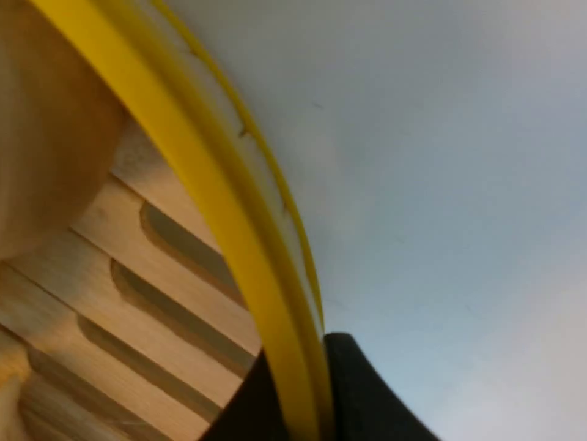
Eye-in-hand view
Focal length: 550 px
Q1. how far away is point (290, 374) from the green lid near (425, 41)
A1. Not in view

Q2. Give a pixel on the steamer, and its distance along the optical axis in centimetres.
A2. (191, 159), 6.3 cm

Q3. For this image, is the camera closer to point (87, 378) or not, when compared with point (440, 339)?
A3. Yep

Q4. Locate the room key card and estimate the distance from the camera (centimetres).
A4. Room key card not found

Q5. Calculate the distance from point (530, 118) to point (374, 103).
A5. ~4.0 cm

